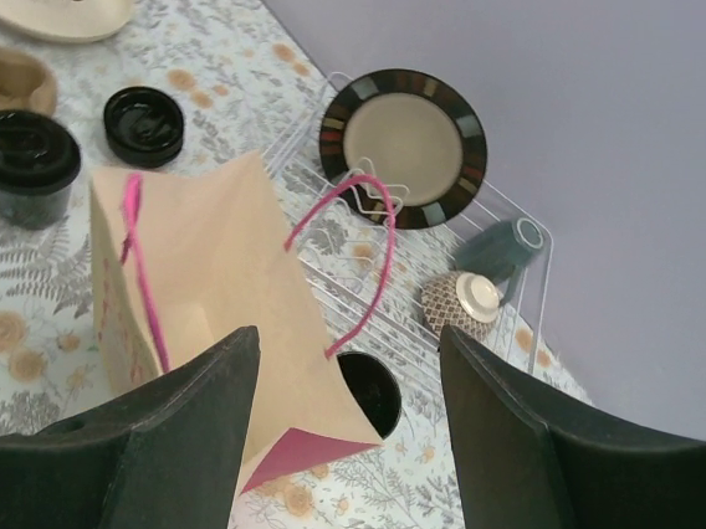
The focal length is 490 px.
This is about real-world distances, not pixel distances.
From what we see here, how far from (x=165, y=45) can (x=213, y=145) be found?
0.184 meters

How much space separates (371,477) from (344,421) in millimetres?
309

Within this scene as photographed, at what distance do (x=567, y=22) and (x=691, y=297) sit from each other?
0.384m

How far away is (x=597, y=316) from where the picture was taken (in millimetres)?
727

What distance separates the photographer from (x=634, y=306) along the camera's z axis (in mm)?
684

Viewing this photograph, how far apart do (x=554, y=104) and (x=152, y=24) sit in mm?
582

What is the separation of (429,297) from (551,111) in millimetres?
297

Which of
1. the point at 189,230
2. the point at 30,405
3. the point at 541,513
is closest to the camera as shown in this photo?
the point at 541,513

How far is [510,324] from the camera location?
762 millimetres

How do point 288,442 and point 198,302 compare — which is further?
point 198,302

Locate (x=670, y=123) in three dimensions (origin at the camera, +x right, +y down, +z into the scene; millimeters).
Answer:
(372, -165, 569)

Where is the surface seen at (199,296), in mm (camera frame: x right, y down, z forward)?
(-170, 35, 539)

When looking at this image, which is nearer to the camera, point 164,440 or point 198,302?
point 164,440

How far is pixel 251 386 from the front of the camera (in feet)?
0.456

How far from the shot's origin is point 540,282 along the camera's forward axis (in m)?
0.752

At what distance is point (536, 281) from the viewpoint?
0.756m

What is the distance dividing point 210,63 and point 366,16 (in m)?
0.253

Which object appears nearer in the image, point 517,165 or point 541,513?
point 541,513

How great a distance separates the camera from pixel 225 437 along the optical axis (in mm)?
111

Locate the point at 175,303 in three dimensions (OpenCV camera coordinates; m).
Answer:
(-0.193, 0.043, 0.530)

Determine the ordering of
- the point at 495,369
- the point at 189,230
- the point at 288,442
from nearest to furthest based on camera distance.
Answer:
1. the point at 495,369
2. the point at 288,442
3. the point at 189,230

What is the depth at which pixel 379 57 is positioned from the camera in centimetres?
78.5

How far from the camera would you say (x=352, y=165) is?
0.673 meters
